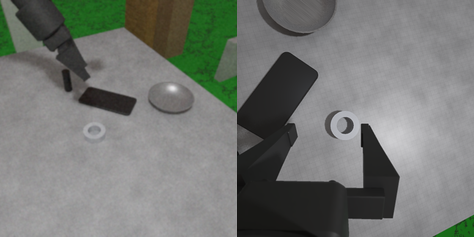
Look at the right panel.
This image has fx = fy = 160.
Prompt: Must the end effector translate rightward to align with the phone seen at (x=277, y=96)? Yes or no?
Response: No.

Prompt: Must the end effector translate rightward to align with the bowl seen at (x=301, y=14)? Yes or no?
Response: No.

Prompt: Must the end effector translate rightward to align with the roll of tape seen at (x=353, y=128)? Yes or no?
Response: Yes.

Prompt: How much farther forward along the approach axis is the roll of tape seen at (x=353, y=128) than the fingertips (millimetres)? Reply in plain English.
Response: For the fingertips to be even with the roll of tape seen at (x=353, y=128), the arm must advance 129 mm.

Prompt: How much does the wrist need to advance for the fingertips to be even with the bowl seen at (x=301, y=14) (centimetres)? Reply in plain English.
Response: The approach-axis offset between the TCP and the bowl seen at (x=301, y=14) is 23.7 cm.

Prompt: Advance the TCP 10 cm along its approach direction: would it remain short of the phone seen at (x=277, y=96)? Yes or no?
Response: Yes.

